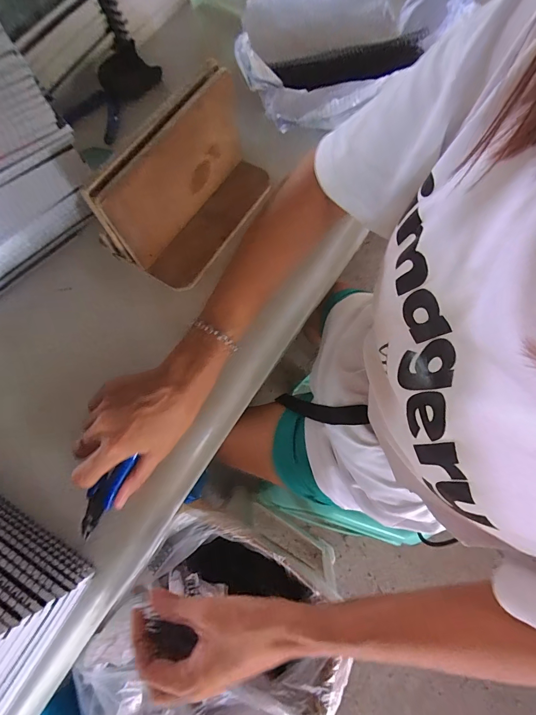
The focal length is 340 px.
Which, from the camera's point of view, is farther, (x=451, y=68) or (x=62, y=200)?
(x=62, y=200)

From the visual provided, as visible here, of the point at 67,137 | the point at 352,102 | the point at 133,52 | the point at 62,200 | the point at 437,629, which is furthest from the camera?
the point at 133,52

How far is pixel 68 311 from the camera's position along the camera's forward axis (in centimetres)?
38.7

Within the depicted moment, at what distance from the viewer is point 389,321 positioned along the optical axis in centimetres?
29.1

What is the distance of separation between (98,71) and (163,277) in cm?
35.1

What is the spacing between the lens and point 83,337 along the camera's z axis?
386 mm

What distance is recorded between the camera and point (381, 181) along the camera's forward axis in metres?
0.274

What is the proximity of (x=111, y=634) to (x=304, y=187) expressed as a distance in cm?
49.5

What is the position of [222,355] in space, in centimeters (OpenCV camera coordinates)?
(-4.2, -0.2, 32.1)

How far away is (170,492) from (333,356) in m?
0.263

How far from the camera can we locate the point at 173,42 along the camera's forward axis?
0.590 m

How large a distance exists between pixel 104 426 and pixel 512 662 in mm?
362

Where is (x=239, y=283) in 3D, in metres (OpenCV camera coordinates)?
(-0.026, -0.069, 0.316)

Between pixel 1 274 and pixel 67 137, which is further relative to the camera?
pixel 1 274

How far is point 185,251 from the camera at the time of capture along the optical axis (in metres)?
0.401

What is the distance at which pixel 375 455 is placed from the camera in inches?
15.40

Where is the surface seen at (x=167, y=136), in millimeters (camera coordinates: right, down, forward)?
(-95, -209, 324)

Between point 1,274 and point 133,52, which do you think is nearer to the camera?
point 1,274

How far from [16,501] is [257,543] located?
0.251m

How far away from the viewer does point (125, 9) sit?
492 millimetres

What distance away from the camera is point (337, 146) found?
0.292 meters

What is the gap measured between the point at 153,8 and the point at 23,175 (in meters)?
0.440

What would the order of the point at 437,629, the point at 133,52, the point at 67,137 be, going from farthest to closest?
the point at 133,52
the point at 67,137
the point at 437,629
